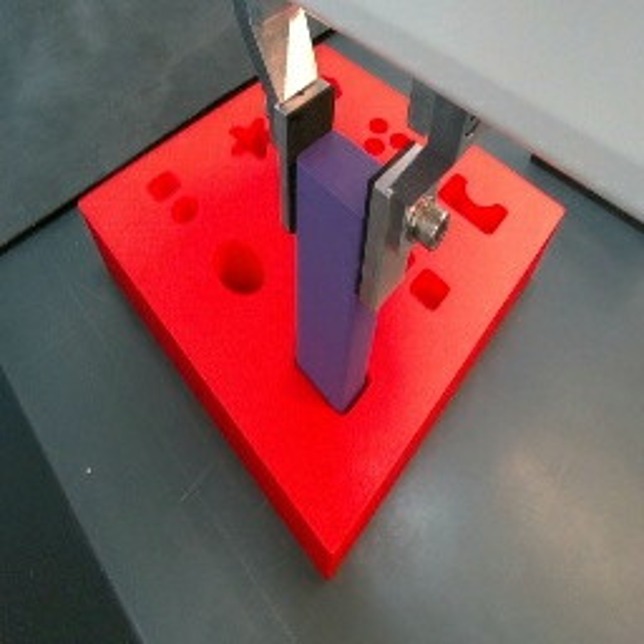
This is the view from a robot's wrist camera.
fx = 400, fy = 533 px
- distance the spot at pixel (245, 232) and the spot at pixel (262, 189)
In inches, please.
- Around 1.2 in.
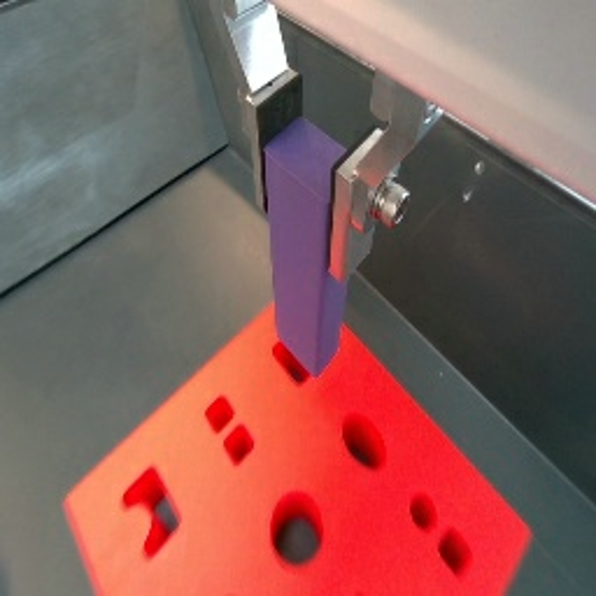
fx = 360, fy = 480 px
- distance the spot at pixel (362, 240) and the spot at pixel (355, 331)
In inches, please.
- Around 9.8 in.
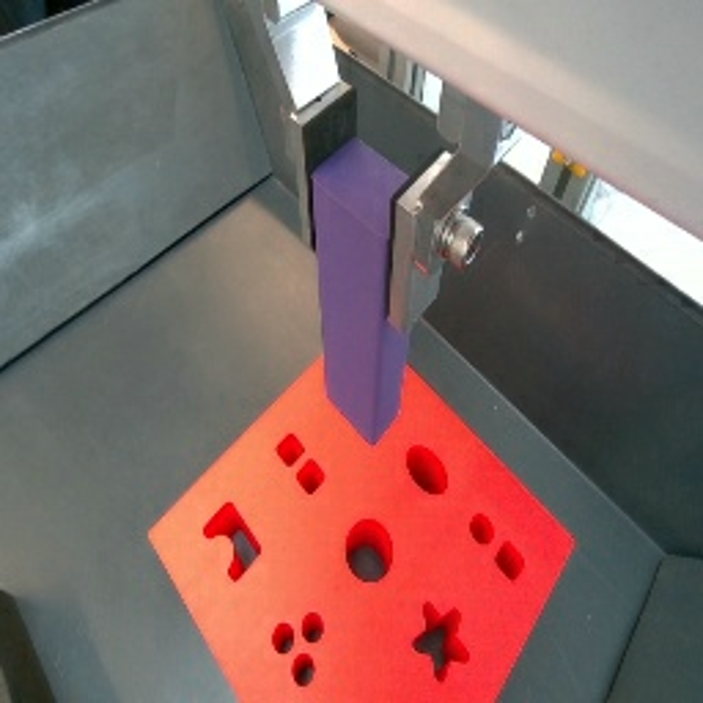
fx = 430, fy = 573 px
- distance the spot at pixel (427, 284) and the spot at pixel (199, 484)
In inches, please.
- Around 10.3 in.
